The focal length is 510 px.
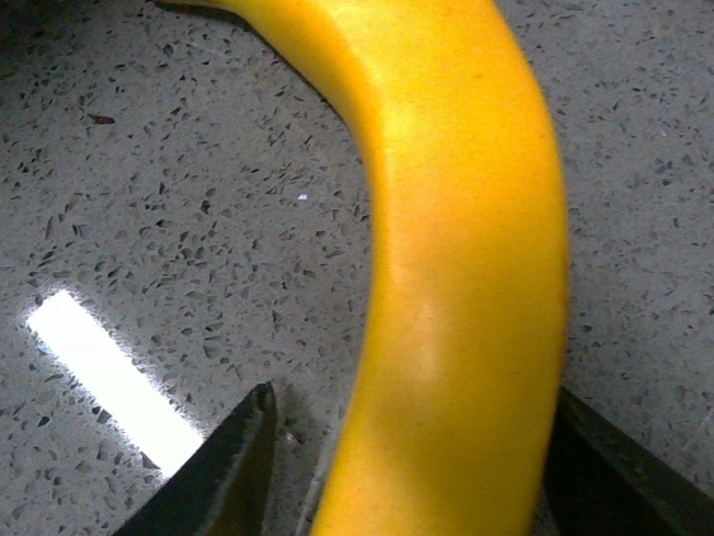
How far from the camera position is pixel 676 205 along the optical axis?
5.10 inches

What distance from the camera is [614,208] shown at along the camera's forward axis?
128 millimetres

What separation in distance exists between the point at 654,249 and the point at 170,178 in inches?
4.69

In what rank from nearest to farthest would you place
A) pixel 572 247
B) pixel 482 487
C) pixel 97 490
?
pixel 482 487
pixel 97 490
pixel 572 247

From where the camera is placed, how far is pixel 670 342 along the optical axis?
11.9 centimetres

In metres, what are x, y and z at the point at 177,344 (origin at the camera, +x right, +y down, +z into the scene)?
(-0.040, 0.017, 0.110)

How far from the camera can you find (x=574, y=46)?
0.467 ft

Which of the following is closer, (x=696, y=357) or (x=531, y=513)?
(x=531, y=513)

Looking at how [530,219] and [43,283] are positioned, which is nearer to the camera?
[530,219]

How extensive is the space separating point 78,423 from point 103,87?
0.081 metres

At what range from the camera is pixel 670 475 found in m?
0.072

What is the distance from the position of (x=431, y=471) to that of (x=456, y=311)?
0.024 metres

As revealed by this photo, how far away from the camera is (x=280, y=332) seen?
11.3 centimetres

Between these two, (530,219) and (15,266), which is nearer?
(530,219)

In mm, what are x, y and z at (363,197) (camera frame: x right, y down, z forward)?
(2, -17, 123)

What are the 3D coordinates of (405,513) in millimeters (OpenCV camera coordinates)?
(7, 36, 73)

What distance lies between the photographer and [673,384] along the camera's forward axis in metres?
0.117

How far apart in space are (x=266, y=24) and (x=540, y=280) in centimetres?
8.3

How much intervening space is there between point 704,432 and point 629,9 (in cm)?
11.6

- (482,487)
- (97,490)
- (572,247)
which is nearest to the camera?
(482,487)

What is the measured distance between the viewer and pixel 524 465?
7.5 cm

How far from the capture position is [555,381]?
79 millimetres

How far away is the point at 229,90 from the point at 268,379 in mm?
72
